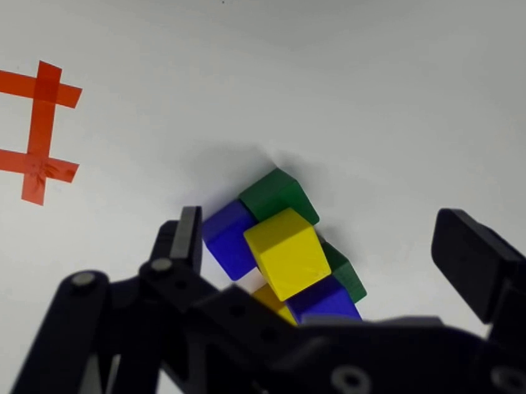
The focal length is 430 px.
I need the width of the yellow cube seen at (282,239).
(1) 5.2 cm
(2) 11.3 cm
1
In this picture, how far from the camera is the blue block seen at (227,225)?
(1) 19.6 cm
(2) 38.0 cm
2
